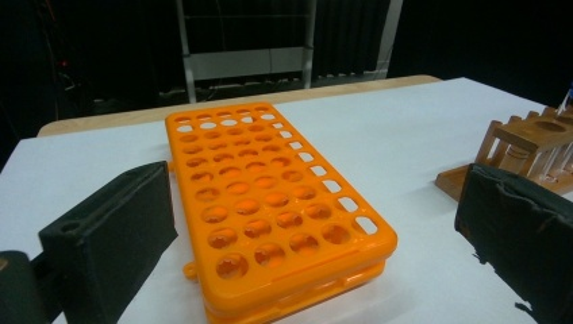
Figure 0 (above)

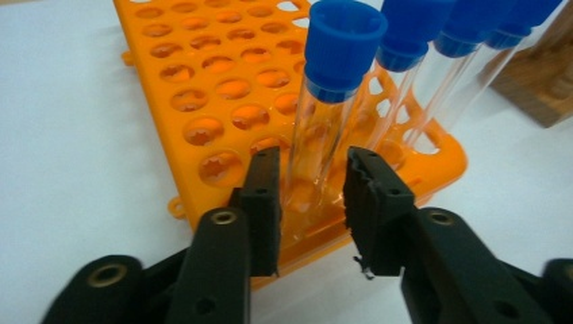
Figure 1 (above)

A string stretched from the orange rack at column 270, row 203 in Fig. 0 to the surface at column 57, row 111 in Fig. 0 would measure one thousand four hundred forty-six millimetres.
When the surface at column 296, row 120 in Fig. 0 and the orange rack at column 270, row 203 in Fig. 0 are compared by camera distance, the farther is the surface at column 296, row 120 in Fig. 0.
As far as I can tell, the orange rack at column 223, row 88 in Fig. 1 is one hundred fifty-four millimetres from the camera.
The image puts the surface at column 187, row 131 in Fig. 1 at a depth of one hundred thirty-three millimetres.
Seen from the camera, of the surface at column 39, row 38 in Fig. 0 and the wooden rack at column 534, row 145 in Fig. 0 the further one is the surface at column 39, row 38 in Fig. 0.
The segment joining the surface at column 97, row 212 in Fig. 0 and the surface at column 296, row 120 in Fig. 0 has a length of three hundred eighty-five millimetres.
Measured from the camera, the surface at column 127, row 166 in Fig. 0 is three hundred twenty-two millimetres away.
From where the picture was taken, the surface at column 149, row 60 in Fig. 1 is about one hundred sixty millimetres away.
